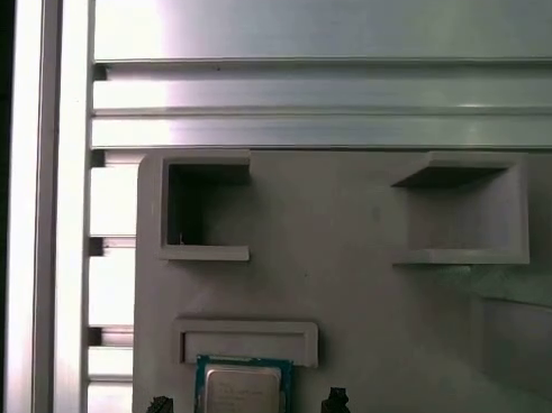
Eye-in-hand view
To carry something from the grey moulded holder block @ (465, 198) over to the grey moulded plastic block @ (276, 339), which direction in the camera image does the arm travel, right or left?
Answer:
Left.
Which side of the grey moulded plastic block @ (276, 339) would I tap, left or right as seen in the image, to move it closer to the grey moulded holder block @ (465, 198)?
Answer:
Left.
